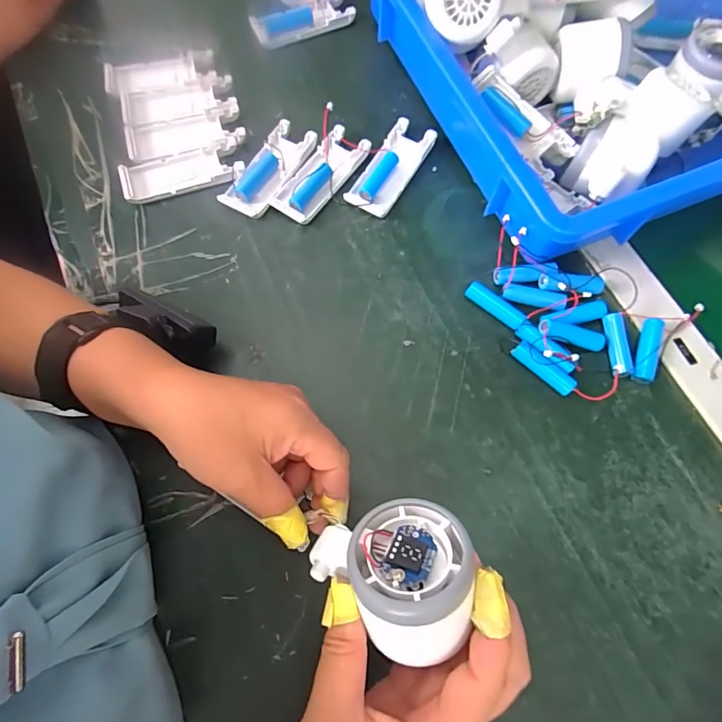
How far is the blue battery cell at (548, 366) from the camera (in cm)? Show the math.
Edges: (516, 346), (573, 390)
True span ≈ 5.5 cm
Span in the image = √((573 - 516)² + (390 - 346)²) = 72 px
Focal length ≈ 430 px
Distance = focal length · true span / span in the image = 430 · 5.5 / 72 = 32.8 cm
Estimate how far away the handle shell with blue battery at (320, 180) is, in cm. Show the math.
Edges: (363, 139), (292, 220)
True span ≈ 9.6 cm
Span in the image = √((363 - 292)² + (220 - 139)²) = 108 px
Distance = focal length · true span / span in the image = 430 · 9.6 / 108 = 38.2 cm
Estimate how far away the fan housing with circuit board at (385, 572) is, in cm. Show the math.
Edges: (408, 497), (408, 666)
True span ≈ 8.4 cm
Span in the image = 666 - 497 = 169 px
Distance = focal length · true span / span in the image = 430 · 8.4 / 169 = 21.4 cm
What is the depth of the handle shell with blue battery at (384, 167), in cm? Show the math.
Edges: (432, 129), (372, 215)
True span ≈ 9.6 cm
Span in the image = √((432 - 372)² + (215 - 129)²) = 105 px
Distance = focal length · true span / span in the image = 430 · 9.6 / 105 = 39.3 cm
